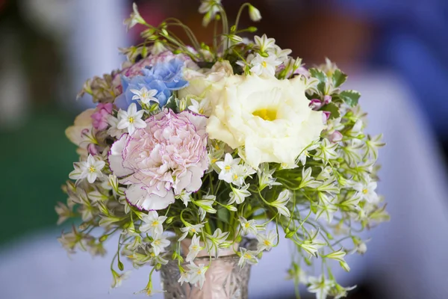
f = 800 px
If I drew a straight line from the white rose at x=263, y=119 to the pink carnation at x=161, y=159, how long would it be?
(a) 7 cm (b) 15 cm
(a)
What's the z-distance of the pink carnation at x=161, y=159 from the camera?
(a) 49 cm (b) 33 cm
(a)
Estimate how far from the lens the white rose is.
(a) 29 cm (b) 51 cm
(b)
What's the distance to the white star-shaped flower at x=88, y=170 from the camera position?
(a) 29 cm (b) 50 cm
(b)
